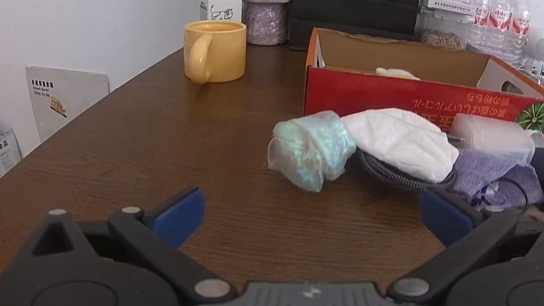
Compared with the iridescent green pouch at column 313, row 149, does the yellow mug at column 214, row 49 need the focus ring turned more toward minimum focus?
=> no
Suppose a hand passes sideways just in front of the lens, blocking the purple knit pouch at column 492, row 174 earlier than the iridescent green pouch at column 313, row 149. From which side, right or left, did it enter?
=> right
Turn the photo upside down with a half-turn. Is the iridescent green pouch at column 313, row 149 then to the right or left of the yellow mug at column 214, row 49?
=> left
